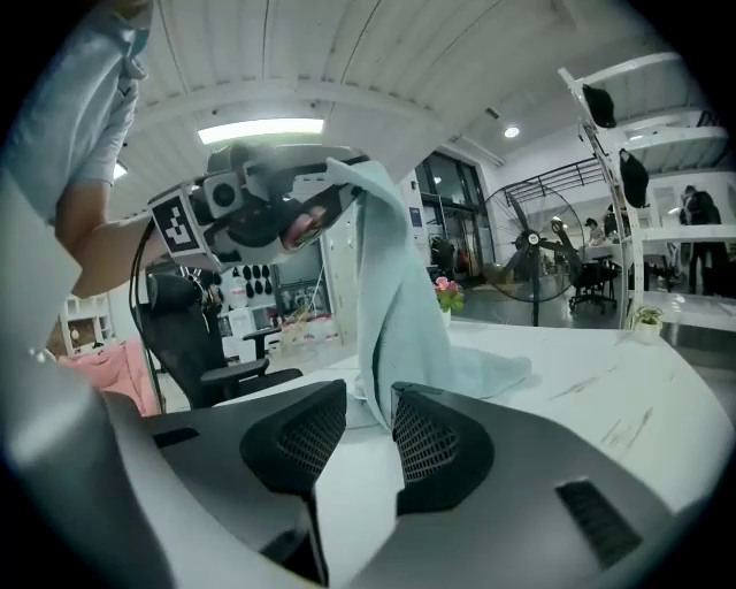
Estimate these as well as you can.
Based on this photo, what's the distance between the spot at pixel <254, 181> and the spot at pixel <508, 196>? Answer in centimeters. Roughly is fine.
137

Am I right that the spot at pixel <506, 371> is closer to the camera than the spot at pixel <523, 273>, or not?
yes

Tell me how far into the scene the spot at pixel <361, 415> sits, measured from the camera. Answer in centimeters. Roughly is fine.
21

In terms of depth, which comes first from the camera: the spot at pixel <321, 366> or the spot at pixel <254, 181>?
spot at pixel <254, 181>

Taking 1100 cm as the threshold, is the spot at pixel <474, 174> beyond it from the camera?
no

